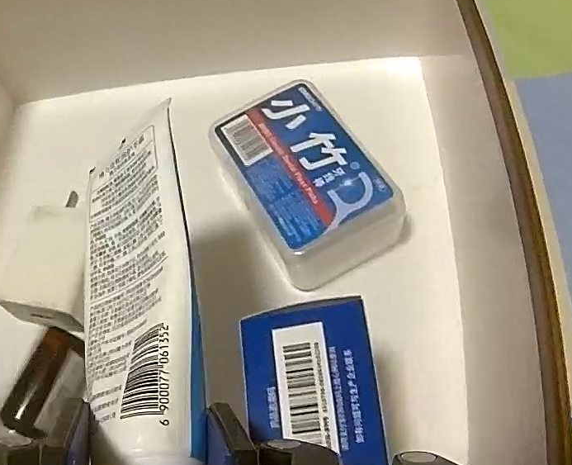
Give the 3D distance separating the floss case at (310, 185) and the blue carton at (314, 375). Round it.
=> Around 9 cm.
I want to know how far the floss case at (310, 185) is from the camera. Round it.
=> 25 cm or so.
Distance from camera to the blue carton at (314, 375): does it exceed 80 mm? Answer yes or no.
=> yes
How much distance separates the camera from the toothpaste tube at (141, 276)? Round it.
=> The toothpaste tube at (141, 276) sits about 15 cm away.
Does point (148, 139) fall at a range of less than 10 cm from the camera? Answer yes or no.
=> no
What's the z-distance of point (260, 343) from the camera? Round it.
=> About 18 cm from the camera.
